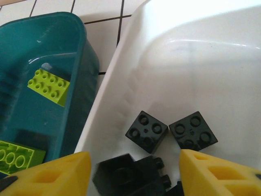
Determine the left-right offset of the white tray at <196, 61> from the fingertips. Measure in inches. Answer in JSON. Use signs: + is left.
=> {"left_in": -3.0}
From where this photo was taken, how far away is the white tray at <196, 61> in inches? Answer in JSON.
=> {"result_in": 7.5}
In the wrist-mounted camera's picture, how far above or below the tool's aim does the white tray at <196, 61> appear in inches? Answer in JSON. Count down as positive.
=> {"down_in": -1.1}
